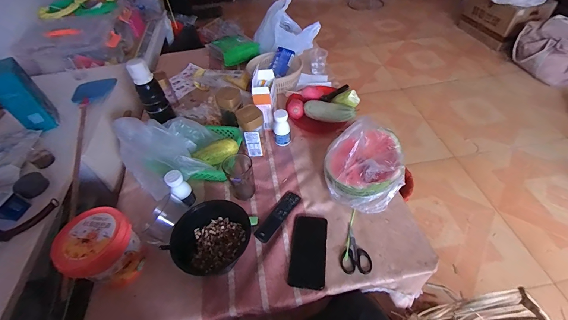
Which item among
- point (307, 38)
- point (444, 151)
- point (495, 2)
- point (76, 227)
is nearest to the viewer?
point (76, 227)

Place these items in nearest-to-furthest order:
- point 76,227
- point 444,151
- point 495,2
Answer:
point 76,227 → point 444,151 → point 495,2

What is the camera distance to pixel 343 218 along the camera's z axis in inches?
26.26

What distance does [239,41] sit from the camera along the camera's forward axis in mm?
1137

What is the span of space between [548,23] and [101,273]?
7.957 ft

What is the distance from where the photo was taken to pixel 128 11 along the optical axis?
1286 millimetres

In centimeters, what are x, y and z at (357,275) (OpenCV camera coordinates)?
(15.3, 24.2, 57.6)

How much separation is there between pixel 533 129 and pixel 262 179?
4.887ft

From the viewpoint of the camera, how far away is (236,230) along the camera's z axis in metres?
0.624

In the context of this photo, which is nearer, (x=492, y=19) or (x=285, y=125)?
(x=285, y=125)

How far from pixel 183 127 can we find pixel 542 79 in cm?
209.1

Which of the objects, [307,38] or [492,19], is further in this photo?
[492,19]

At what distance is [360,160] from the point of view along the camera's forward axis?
634mm

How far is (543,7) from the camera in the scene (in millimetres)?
1734

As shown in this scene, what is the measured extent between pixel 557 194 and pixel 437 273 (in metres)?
0.651

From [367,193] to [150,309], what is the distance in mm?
514

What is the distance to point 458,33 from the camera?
7.012 ft

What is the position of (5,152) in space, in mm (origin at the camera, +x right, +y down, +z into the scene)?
(-711, -20, 703)

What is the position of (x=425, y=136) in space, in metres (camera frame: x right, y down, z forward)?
(0.720, -0.121, 1.405)

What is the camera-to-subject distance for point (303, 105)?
34.01 inches

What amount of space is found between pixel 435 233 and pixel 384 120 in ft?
2.144

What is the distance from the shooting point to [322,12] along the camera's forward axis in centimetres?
255.5

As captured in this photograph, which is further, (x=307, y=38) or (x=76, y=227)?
(x=307, y=38)
